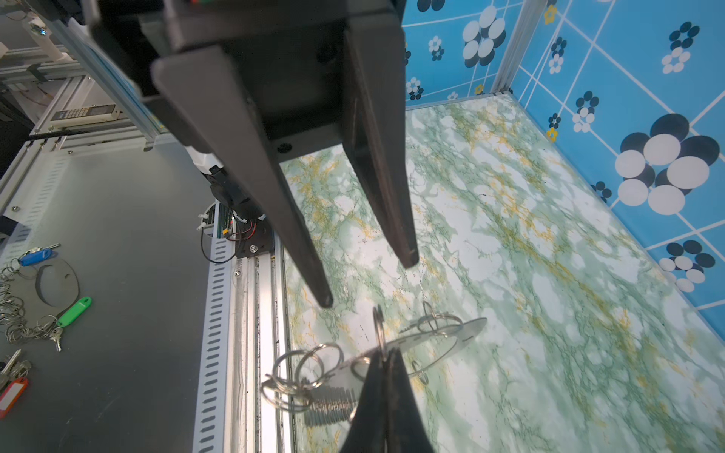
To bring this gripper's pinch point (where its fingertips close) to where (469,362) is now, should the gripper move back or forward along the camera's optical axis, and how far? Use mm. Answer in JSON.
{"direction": "forward", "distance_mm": 313}

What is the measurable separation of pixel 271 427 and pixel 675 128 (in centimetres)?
83.2

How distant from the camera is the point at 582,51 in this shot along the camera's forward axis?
0.600 metres

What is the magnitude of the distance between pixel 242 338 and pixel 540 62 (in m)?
0.942

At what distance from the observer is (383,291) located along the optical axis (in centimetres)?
46.3

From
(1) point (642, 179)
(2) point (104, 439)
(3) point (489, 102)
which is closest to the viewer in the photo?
(2) point (104, 439)

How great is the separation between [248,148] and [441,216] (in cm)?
50.2

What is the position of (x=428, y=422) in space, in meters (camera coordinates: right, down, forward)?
(0.065, 0.275, 0.366)

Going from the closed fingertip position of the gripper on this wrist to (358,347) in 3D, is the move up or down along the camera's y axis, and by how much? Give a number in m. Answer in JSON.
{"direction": "down", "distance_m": 0.147}

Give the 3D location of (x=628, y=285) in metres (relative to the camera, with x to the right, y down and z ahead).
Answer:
(0.463, 0.119, 0.480)

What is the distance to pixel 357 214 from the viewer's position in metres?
0.548

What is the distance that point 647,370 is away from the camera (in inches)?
16.05

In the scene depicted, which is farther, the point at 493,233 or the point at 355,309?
the point at 493,233

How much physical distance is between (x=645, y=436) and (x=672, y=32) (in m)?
0.631

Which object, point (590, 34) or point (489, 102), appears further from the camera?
point (489, 102)

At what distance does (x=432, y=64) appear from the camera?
0.737m

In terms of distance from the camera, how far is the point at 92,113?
68.0 centimetres

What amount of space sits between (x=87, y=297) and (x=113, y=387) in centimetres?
16.8

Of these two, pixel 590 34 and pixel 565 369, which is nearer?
pixel 565 369

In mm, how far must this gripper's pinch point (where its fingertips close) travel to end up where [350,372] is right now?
18

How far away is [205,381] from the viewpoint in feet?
1.260

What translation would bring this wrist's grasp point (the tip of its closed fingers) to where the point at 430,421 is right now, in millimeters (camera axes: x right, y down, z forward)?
(69, 224, 273)

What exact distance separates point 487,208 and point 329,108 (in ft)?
1.690

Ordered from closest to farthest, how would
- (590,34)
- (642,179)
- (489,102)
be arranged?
(642,179), (590,34), (489,102)

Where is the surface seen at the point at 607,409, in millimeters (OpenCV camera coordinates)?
(335, 268, 380)

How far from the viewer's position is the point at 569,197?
0.587 metres

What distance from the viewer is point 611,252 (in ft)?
1.692
